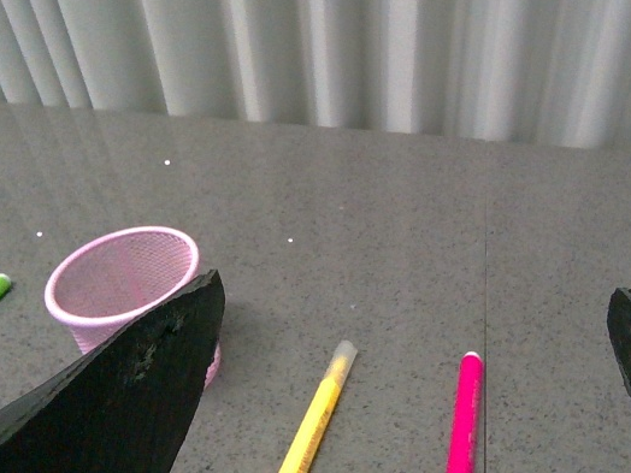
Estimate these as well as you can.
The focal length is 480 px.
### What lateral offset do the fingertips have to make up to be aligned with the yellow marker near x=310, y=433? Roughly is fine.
Roughly 2 inches left for the yellow marker near x=310, y=433.

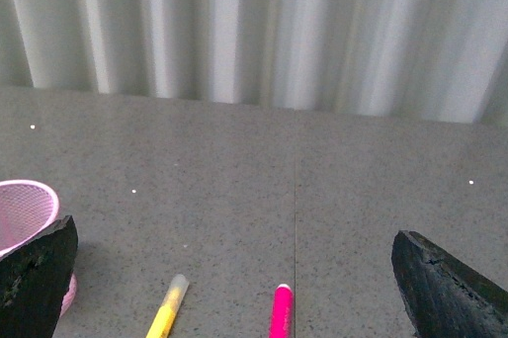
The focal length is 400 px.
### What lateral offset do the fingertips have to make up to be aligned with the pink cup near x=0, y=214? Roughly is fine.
Roughly 7 inches left for the pink cup near x=0, y=214.

